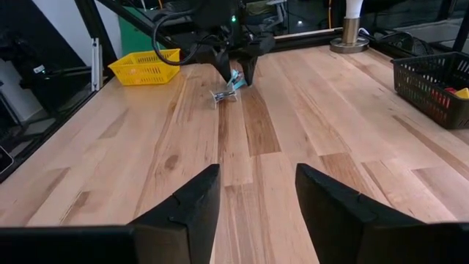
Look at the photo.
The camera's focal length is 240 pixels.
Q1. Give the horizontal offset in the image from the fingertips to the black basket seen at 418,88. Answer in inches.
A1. right by 10.1 in

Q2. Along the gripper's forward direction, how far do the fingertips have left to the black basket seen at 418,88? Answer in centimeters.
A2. approximately 25.6 cm

